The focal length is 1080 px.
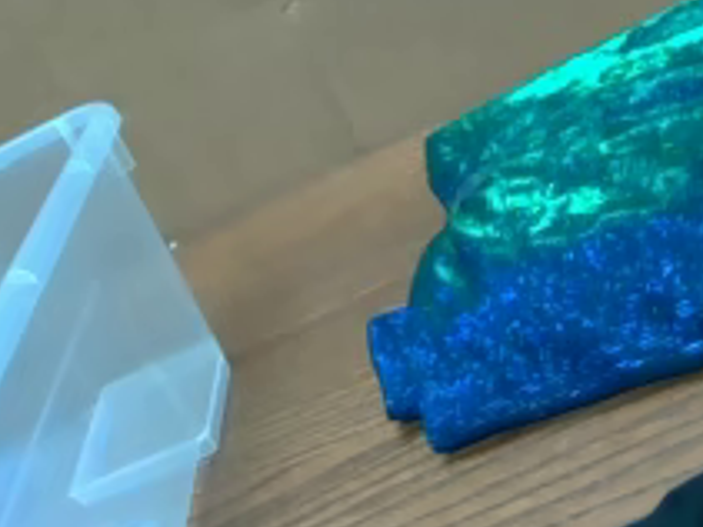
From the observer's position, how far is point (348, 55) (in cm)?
62.4

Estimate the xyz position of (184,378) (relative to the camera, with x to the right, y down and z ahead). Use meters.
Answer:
(-0.075, 0.051, 0.503)

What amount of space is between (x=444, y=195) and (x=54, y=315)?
202 millimetres

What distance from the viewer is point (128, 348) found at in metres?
0.473

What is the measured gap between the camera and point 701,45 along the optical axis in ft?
1.550

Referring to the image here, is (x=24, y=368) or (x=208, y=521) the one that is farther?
(x=208, y=521)

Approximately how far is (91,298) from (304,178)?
0.821 feet

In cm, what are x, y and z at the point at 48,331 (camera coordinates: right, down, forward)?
(-10.3, 2.2, 38.0)

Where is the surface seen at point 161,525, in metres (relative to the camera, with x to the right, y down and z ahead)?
(-0.075, 0.103, 0.451)

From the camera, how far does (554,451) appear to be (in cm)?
37.9

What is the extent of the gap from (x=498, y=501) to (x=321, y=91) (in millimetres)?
327

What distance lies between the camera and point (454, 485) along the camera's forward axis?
0.390 meters

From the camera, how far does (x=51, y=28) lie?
2.044ft

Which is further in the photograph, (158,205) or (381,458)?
(158,205)

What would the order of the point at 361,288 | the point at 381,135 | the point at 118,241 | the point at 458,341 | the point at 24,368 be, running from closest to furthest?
the point at 24,368 < the point at 458,341 < the point at 118,241 < the point at 361,288 < the point at 381,135

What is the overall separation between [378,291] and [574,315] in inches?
6.01

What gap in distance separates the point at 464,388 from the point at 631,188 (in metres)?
0.098

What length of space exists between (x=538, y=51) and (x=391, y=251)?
0.163 m

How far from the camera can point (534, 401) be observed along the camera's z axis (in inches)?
15.30

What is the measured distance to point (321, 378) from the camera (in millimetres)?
486

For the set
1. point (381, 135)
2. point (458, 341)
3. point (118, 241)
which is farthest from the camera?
point (381, 135)

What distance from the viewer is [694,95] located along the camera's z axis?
0.445m
